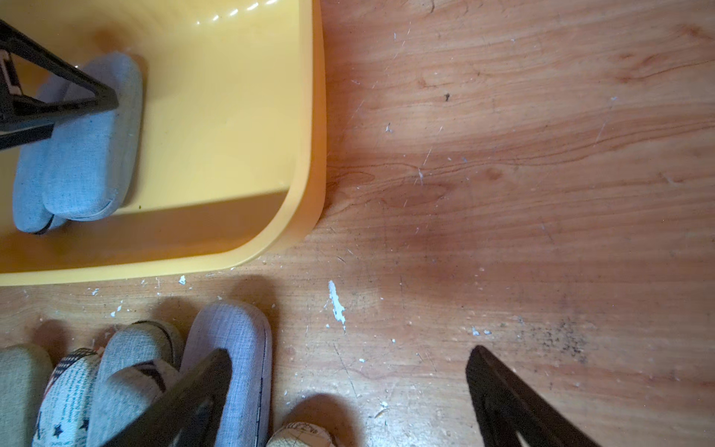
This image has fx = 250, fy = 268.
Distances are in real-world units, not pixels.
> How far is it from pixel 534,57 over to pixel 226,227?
Around 26.2 cm
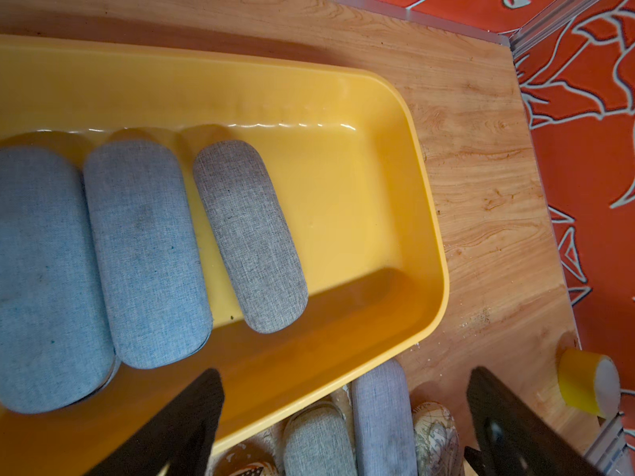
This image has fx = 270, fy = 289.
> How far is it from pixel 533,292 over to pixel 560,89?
Around 38.5 cm
